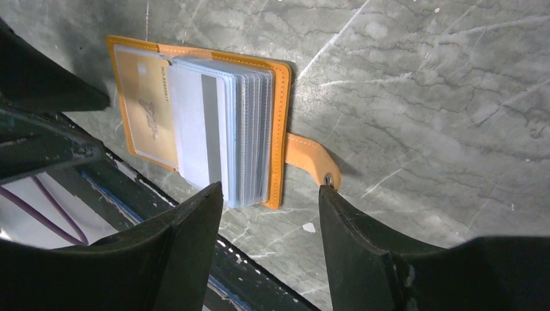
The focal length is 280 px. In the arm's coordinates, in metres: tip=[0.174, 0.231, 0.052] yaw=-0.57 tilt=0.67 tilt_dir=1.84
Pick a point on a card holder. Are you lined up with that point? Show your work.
Card holder: pixel (294, 150)
Spot straight below the gripper: (302, 161)
Error right in the picture: about -0.006 m
Error up in the picture: about 0.006 m
Picture right, in the arm's axes = (cos(yaw), sin(yaw)) = (cos(-0.57), sin(-0.57)) = (0.842, -0.540)
Picture up, in the arm's axes = (-sin(yaw), cos(yaw)) = (0.540, 0.842)
Move = error right * picture right + error up * picture up = -0.006 * (0.842, -0.540) + 0.006 * (0.540, 0.842) = (-0.002, 0.008) m
Goal = tip + move = (0.174, 0.231) + (-0.002, 0.008) = (0.172, 0.239) m
Length of the move = sqrt((-0.002)^2 + 0.008^2) = 0.008 m
Lined up (within 0.02 m)? 0.008 < 0.02, so yes
